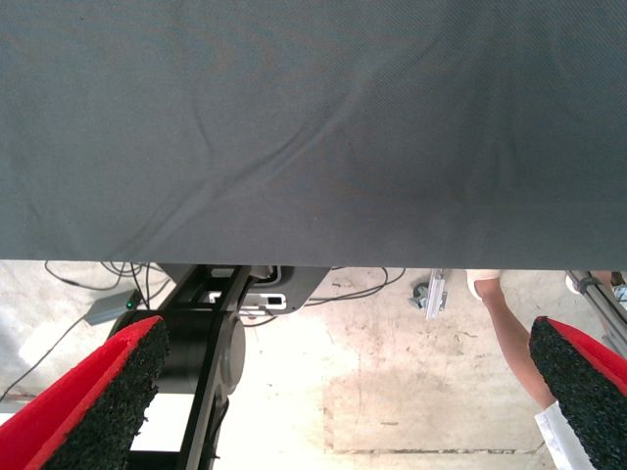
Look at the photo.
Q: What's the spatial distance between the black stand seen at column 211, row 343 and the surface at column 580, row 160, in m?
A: 0.467 metres
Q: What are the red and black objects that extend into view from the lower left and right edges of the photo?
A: Gripper fingers
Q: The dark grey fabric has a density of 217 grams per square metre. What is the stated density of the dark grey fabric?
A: The stated density of the dark grey fabric is 217 grams per square metre.
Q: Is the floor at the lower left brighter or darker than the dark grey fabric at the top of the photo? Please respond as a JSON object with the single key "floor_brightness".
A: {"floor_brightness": "brighter"}
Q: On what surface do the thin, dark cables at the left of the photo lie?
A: The thin, dark cables lie on the floor.
